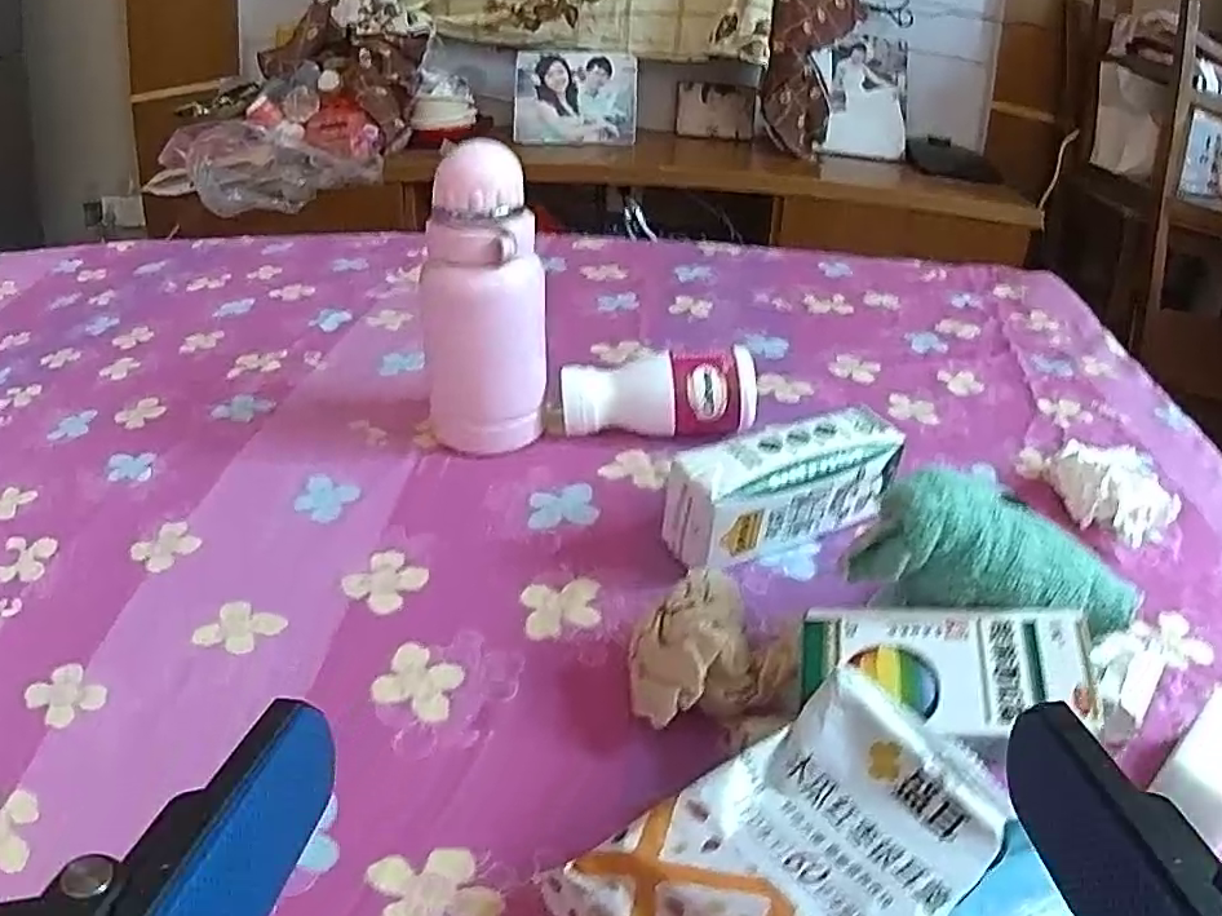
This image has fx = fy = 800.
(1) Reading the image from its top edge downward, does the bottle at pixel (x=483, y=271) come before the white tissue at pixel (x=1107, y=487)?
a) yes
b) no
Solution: a
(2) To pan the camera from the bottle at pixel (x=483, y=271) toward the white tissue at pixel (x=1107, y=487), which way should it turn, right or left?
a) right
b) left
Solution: a
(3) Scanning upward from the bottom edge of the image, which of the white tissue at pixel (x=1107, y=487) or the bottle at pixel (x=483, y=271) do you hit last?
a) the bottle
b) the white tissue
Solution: a
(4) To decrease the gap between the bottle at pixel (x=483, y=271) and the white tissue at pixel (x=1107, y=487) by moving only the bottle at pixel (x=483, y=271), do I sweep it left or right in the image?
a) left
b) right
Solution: b
